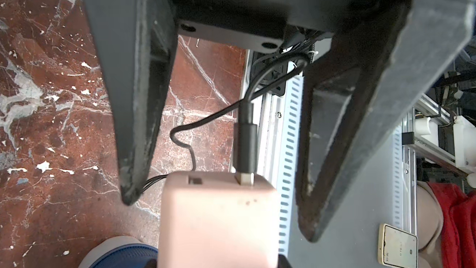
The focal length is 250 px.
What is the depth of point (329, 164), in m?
0.087
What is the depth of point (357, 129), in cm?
7.6
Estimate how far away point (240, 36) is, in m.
0.115
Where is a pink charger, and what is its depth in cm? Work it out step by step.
Position in the image: (219, 222)
Edges: (158, 250), (277, 254)
Size in pixels = √((277 - 158)² + (254 - 250)²) = 119 px
Actual size ≈ 3.9 cm
Distance = focal length · actual size / size in pixels = 250 · 3.9 / 119 = 8.2 cm
